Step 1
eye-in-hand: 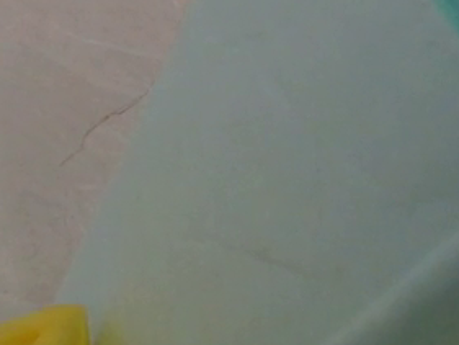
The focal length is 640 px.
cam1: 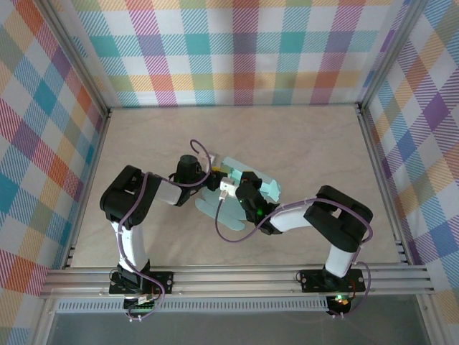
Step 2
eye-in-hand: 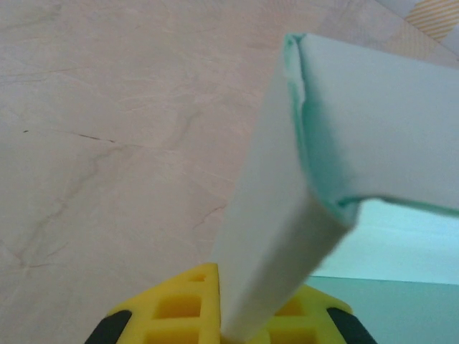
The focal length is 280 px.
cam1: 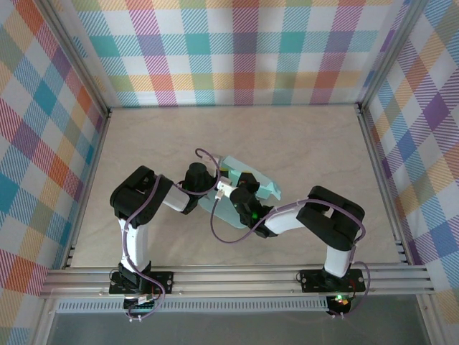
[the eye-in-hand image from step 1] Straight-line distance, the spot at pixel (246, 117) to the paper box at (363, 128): 17 millimetres.
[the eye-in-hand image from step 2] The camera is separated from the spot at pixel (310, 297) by 68 millimetres.
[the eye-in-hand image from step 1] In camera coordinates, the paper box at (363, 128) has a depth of 50 millimetres.
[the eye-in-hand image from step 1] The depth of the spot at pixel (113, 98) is 151 millimetres.
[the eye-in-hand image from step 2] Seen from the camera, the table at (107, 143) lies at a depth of 148 millimetres.
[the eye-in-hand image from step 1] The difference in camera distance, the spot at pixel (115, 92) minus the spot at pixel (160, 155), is 71 millimetres.
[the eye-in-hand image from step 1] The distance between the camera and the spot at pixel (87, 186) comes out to 138 millimetres.
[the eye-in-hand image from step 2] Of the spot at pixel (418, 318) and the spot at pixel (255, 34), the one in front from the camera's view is the spot at pixel (418, 318).
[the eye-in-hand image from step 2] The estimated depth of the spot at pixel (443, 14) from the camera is 532 millimetres.
